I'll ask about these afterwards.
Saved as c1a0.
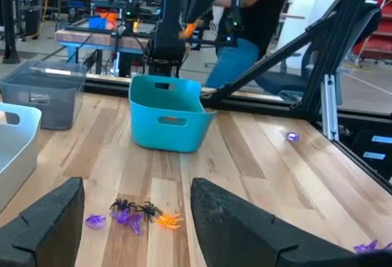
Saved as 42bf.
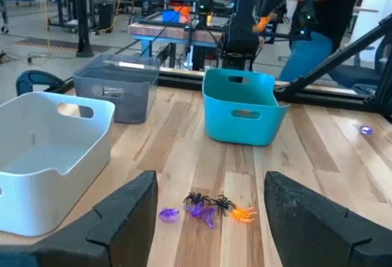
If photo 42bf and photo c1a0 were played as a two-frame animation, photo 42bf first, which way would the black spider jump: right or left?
Left
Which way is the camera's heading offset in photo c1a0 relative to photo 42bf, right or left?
Right
